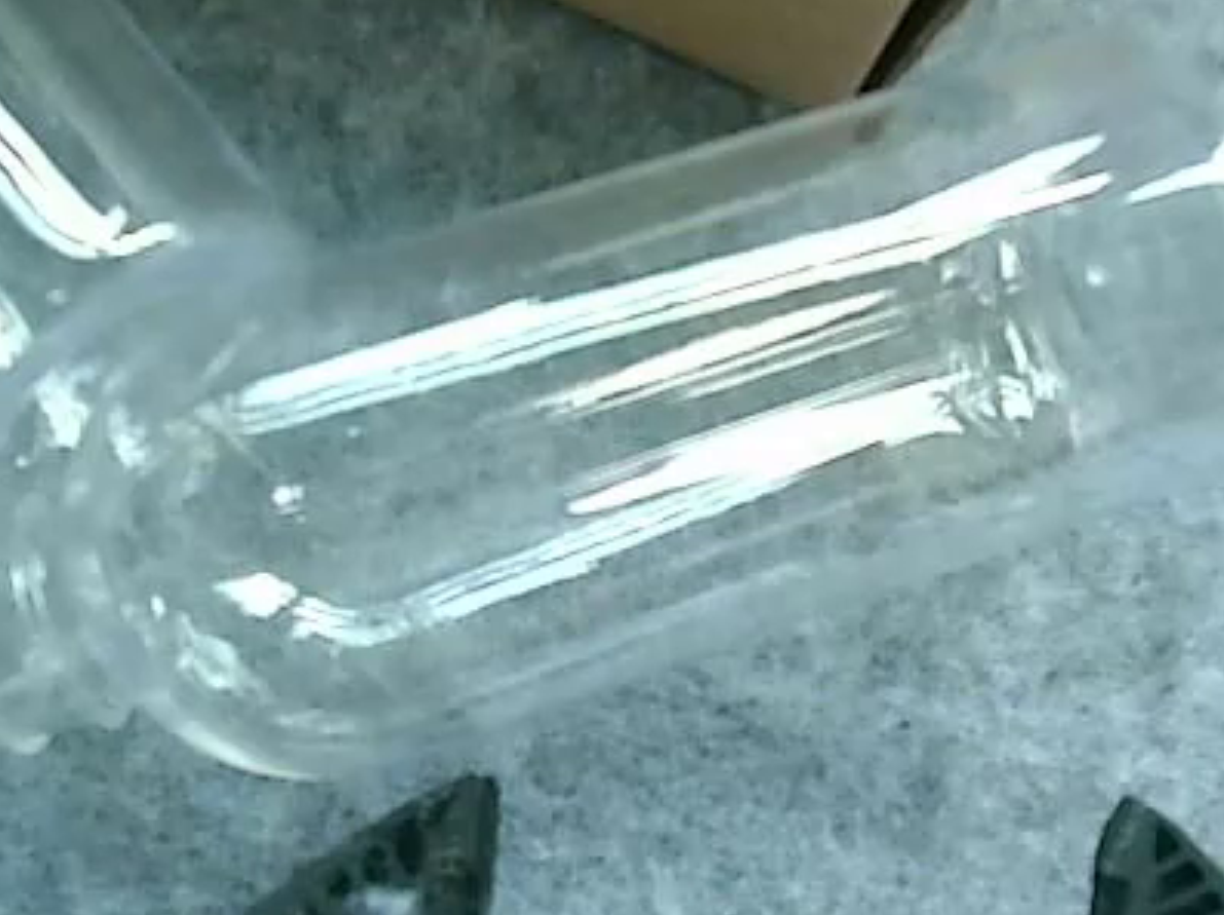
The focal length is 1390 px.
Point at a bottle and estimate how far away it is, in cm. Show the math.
Position in the image: (436, 482)
Edges: (526, 205), (633, 670)
Apparent size = √((633 − 526)² + (670 − 205)²) = 477 px
Actual size ≈ 4.8 cm
Depth = focal length × actual size ÷ apparent size = 1390 × 4.8 ÷ 477 = 14.0 cm
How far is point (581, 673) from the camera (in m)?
0.136
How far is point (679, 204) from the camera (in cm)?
14.3
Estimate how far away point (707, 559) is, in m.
0.138
